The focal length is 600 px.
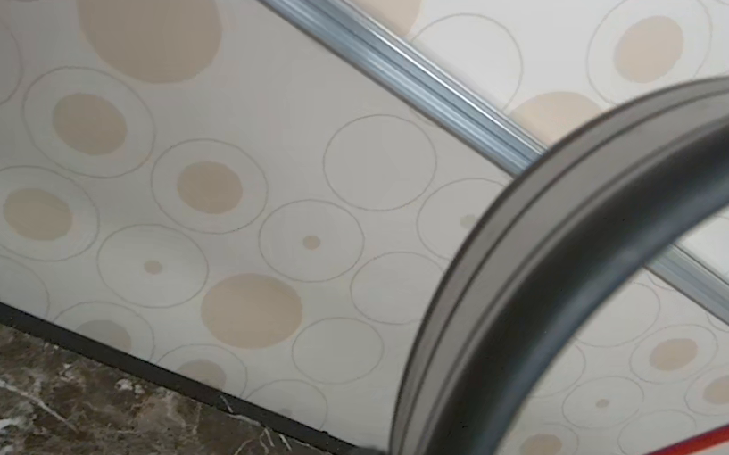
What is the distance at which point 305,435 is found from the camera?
763 millimetres

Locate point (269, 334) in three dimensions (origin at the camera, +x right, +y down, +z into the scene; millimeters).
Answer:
(-103, 104, 688)

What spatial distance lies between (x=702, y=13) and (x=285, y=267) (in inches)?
17.40

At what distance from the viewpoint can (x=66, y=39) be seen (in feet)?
1.537

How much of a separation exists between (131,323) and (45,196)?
16.3 centimetres

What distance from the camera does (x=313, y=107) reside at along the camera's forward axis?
0.511 m

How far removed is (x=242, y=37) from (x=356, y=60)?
0.098m

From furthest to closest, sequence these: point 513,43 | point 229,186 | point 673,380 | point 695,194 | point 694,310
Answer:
point 673,380
point 694,310
point 229,186
point 513,43
point 695,194

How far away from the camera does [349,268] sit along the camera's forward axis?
63.3cm

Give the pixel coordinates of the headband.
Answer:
[467, 309]

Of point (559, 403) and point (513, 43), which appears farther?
point (559, 403)

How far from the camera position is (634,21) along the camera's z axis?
459 mm

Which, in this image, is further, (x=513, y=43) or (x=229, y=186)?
(x=229, y=186)

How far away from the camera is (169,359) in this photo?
0.701 m

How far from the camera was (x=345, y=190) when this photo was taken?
569 millimetres

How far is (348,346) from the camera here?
0.708 m

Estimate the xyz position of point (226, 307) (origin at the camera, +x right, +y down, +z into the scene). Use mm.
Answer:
(-144, 74, 660)

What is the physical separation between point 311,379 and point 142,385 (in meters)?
0.187
